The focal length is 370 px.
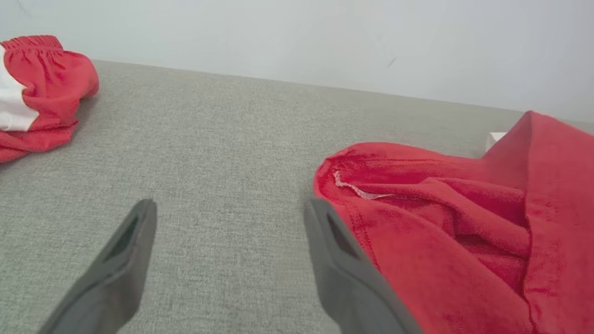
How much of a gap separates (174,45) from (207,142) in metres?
0.368

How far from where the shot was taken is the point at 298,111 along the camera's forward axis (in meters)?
0.372

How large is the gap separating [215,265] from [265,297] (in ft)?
0.105

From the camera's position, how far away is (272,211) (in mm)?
237

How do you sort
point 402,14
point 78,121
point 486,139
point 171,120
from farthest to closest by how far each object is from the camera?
point 402,14 → point 486,139 → point 171,120 → point 78,121

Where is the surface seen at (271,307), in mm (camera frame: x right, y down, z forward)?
(-12, 72, 183)

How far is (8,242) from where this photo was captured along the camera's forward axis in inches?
6.75

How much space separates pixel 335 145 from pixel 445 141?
118 mm

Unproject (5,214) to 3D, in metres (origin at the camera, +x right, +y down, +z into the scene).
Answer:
(-0.169, 0.027, 0.185)

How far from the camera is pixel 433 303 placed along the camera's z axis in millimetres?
194

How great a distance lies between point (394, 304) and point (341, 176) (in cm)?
18.6

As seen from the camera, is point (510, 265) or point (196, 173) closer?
point (510, 265)

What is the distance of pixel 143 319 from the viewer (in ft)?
0.524

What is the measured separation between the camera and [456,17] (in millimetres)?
635

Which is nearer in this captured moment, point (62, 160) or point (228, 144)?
point (62, 160)

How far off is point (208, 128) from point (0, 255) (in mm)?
181

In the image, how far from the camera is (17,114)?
0.222 meters

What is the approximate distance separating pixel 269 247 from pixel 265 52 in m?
0.466

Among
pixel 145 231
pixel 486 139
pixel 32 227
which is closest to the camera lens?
pixel 145 231

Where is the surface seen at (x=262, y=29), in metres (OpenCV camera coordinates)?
(-0.056, -0.216, 0.596)

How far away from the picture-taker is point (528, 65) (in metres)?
0.693

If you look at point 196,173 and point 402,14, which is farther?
point 402,14

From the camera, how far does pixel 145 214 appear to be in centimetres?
9.3
